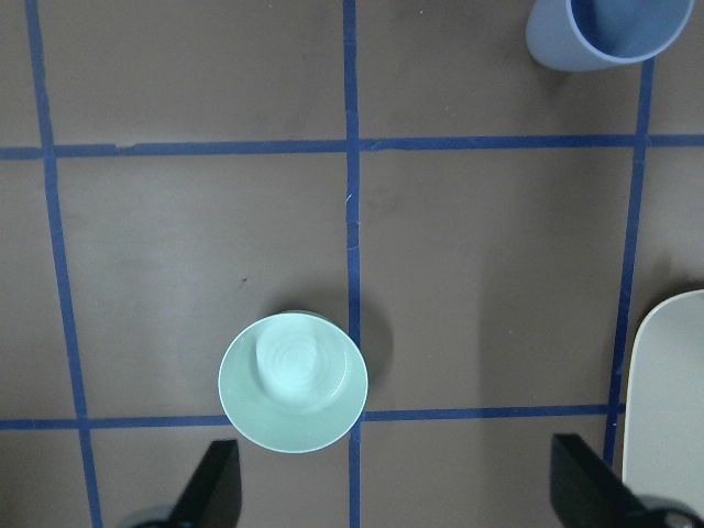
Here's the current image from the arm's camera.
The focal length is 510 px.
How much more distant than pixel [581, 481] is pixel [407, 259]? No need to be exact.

Around 0.31 m.

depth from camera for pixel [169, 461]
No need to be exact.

Around 0.47 m.

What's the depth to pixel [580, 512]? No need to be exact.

Around 0.13 m.

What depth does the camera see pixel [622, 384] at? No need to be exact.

Around 0.46 m.

